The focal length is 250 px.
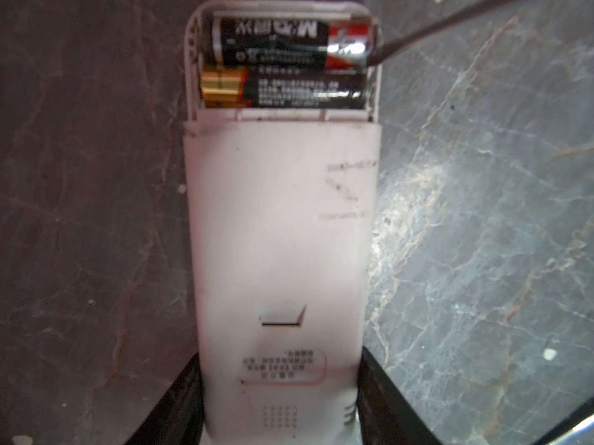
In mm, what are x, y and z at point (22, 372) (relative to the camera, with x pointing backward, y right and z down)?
(-92, -109, 56)

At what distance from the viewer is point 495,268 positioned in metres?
0.095

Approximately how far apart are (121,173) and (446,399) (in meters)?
0.146

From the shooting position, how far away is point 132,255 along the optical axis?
0.085 metres

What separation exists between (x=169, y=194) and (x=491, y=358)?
0.436ft

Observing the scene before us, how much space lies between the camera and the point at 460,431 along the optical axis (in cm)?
10.9

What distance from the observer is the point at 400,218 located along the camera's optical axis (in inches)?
3.48

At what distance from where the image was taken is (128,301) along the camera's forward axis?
8.8 centimetres

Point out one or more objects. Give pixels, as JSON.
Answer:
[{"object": "white remote control", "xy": [281, 230]}]

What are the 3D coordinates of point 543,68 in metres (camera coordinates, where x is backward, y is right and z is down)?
(-0.082, 0.075, -0.044)

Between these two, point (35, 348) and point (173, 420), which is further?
point (35, 348)

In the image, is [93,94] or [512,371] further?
[512,371]

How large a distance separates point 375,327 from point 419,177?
0.053 m

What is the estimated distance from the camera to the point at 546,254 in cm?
9.5

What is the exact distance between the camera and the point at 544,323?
0.329ft

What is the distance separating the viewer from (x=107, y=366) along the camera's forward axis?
0.093 m

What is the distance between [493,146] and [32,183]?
0.153 m

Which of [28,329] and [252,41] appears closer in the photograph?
[252,41]
